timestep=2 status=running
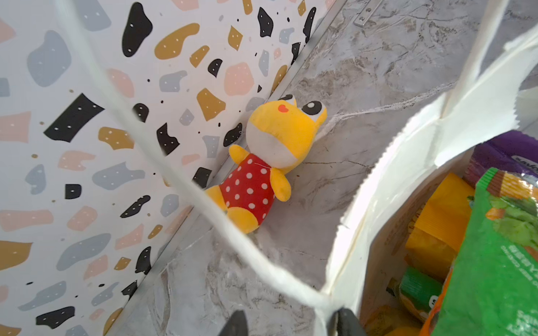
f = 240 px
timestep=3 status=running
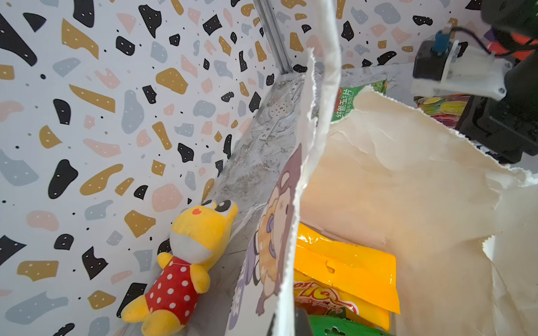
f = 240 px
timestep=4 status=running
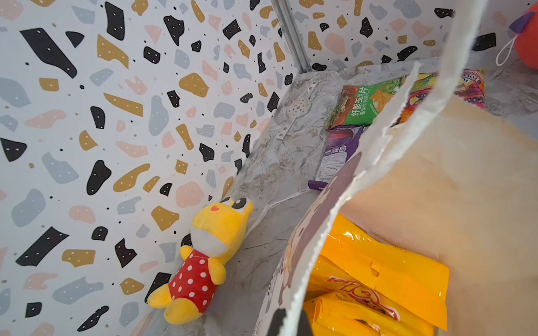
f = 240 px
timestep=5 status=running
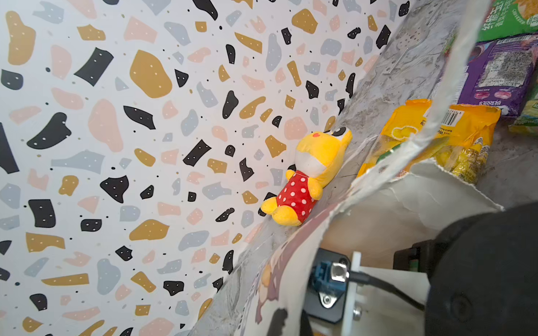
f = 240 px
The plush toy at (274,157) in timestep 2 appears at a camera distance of 0.325 metres.
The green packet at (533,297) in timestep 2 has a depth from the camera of 0.089 metres.
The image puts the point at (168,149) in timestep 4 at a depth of 0.485 metres.
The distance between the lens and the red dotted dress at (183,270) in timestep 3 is 0.365 metres.
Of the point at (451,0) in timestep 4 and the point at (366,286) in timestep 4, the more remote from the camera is the point at (451,0) in timestep 4.
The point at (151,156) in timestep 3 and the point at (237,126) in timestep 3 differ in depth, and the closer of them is the point at (151,156) in timestep 3.
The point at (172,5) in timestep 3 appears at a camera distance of 0.480 metres.
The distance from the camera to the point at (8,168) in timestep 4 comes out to 0.335 metres.
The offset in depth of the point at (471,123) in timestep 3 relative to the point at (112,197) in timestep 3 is -0.181 metres.
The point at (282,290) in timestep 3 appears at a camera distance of 0.069 metres.
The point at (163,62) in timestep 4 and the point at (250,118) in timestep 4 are 0.229 metres apart.
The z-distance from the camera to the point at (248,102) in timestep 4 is 0.631 metres.
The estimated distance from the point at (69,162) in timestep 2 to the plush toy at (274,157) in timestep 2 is 0.227 metres.
